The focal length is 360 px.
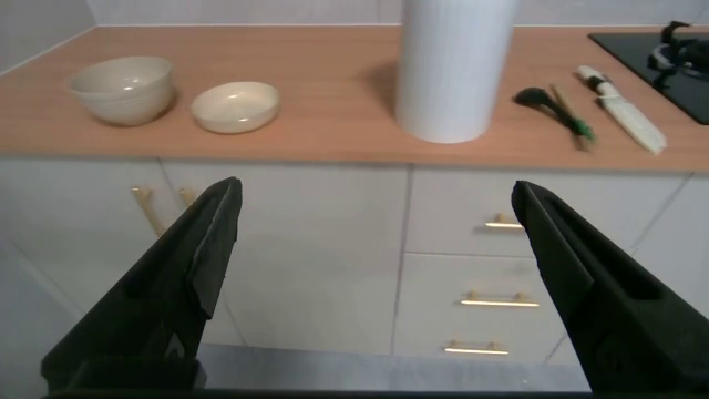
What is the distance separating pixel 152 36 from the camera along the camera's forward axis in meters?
0.898

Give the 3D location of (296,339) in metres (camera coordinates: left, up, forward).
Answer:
(0.157, -0.378, 0.966)

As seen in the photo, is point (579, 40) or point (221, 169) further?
point (579, 40)

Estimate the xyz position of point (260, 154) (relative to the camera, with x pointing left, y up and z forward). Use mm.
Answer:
(130, 61, 499)

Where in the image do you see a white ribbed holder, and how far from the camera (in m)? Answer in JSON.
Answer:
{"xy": [452, 67], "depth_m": 0.431}

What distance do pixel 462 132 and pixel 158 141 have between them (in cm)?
42.9

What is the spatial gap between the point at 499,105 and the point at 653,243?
354mm

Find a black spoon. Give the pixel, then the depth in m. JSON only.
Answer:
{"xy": [536, 99], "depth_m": 0.571}

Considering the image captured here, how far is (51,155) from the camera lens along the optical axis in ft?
1.809

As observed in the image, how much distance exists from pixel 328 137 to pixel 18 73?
2.296 feet

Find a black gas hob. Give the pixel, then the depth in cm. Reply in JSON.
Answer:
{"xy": [676, 55], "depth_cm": 70.3}

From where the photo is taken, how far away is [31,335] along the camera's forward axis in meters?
0.814

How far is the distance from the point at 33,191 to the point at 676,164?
995mm

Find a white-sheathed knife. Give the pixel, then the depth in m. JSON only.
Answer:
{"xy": [619, 105], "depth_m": 0.561}

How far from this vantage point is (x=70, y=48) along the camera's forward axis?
833 mm

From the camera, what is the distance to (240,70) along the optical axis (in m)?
0.708

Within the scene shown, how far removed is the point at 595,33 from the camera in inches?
32.60

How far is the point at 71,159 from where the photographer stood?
55.4 cm

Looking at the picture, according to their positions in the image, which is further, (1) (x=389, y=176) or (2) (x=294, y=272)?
(2) (x=294, y=272)

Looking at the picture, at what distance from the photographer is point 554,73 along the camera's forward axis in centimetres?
67.5
